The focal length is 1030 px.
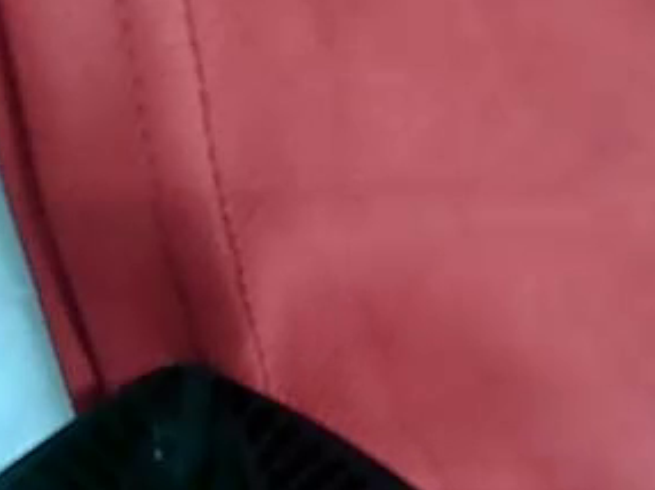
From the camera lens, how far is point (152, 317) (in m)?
0.13

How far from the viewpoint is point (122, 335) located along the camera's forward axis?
5.00 inches

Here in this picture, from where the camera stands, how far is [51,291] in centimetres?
12.0

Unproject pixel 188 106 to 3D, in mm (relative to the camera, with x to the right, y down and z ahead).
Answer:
(-16, -16, 121)

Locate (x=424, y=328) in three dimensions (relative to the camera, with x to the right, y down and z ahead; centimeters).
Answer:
(1.3, 1.1, 14.2)

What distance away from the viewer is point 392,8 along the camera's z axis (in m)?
0.13

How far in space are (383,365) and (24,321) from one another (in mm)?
49

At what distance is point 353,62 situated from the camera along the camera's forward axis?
5.07 inches

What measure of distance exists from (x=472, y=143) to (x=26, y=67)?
0.06 meters

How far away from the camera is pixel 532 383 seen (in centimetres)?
14.9

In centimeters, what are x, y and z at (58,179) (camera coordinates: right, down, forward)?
(-3.1, -0.8, 11.8)

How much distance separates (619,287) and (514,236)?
0.02 metres

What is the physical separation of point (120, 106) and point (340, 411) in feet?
0.17

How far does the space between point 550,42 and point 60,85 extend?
0.06 m

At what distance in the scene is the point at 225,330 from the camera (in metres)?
0.13

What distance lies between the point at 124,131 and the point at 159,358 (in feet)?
0.10

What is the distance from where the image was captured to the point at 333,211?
0.432ft

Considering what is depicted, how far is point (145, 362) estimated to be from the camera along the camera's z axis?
5.05 inches
